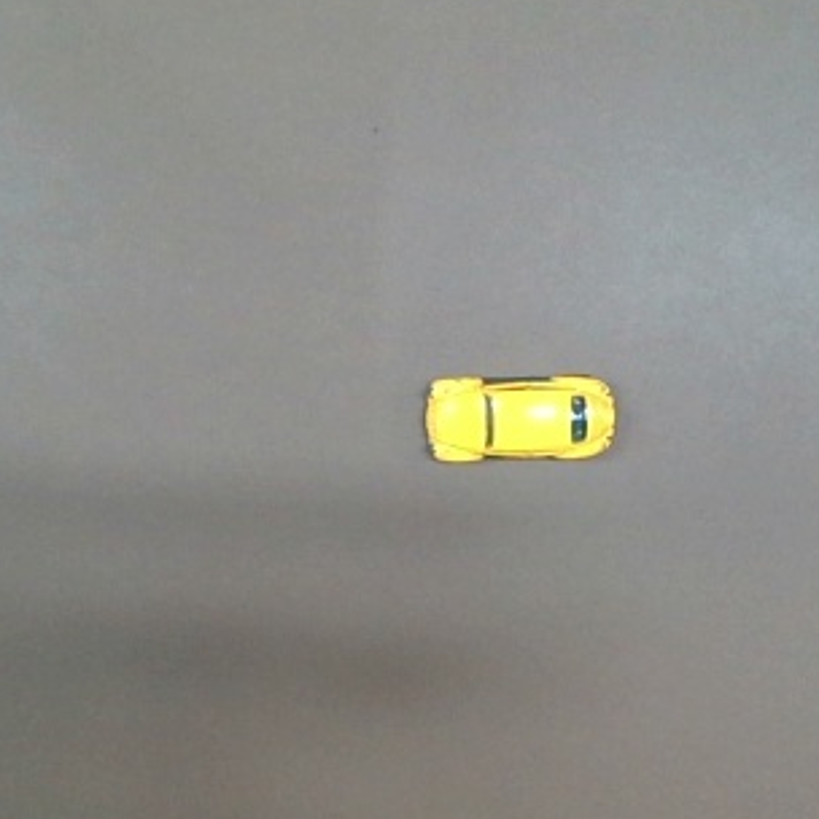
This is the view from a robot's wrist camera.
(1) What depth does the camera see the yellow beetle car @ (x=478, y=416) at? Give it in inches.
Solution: about 22.5 inches
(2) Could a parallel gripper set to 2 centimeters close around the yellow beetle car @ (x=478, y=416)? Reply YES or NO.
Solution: NO
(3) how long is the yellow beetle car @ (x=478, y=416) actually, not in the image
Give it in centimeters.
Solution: about 10.3 centimeters
